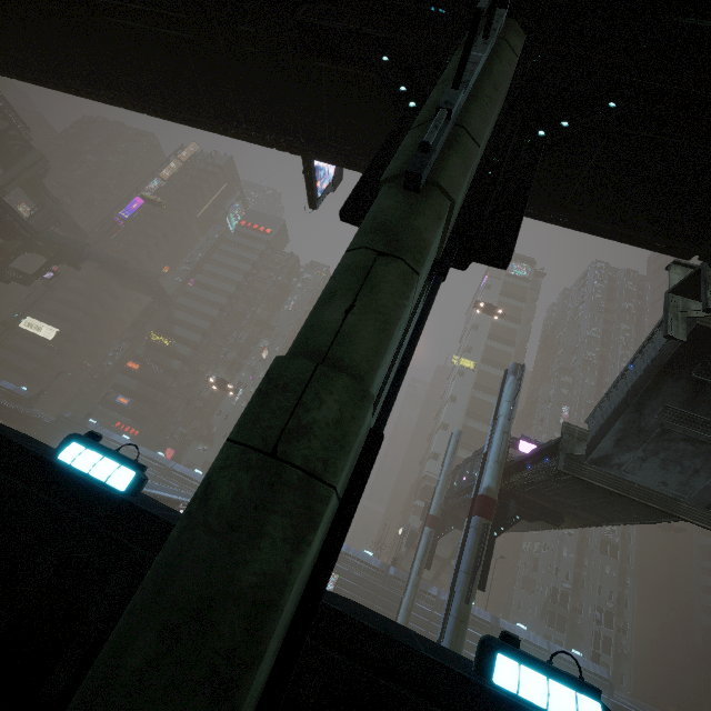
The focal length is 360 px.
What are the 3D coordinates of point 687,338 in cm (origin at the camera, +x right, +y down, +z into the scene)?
(947, -49, 1016)

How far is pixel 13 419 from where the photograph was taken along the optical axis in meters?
45.0

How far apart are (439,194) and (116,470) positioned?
5.11 metres

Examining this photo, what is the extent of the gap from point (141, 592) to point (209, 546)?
435mm

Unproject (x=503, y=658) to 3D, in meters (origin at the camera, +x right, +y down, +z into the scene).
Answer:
(1.58, 3.22, 3.78)

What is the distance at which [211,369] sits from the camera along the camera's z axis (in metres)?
62.9

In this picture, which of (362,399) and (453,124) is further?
(453,124)

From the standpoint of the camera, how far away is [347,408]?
2.26 meters

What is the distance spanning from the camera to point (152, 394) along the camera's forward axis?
196 feet

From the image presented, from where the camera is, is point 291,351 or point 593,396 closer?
point 291,351

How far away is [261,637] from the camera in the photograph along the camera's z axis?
1767 millimetres

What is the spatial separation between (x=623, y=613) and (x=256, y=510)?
71866mm

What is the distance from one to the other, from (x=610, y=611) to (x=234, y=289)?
79561 millimetres

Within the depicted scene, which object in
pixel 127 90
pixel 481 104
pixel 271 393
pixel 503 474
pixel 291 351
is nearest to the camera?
pixel 271 393

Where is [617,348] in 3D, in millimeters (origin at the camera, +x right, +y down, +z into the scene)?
(50688, -1399, 68875)

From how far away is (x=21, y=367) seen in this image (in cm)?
6538

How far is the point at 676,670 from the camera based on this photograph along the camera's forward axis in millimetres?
54562

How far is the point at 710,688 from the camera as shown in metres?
50.7

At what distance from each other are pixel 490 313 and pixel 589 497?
3791cm

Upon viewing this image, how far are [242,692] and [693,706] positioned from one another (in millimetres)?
87509

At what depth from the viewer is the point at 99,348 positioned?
249 feet

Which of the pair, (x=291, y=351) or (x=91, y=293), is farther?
(x=91, y=293)

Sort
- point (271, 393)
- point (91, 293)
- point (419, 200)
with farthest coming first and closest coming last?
point (91, 293), point (419, 200), point (271, 393)
